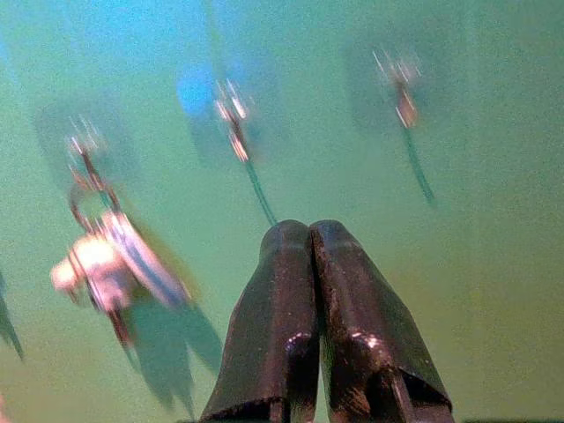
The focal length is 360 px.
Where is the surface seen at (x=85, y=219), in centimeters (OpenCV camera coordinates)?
(-11.4, 0.7, 20.7)

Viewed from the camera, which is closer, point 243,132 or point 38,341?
point 243,132

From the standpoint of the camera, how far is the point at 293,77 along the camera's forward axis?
183 mm

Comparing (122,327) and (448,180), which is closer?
(448,180)

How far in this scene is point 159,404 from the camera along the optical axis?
0.807ft

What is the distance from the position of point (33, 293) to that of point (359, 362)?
0.24 metres

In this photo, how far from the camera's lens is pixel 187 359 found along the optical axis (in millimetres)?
233

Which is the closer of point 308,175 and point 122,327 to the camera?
point 308,175

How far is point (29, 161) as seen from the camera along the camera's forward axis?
0.20 meters

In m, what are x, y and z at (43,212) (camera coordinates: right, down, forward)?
(-0.140, 0.003, 0.208)

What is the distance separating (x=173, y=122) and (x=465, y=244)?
17.6cm

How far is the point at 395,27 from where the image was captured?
17.2 cm

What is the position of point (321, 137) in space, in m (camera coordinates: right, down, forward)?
(0.021, -0.037, 0.190)

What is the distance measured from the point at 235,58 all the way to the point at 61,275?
144 millimetres

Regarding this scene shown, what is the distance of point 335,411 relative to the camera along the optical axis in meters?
0.07

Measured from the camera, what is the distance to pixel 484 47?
0.563 feet

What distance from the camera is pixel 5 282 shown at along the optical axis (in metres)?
0.22

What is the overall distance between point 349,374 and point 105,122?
0.609ft

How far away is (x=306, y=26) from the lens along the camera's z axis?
17.6 cm

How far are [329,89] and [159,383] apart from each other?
0.711ft

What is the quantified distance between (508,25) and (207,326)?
0.754ft
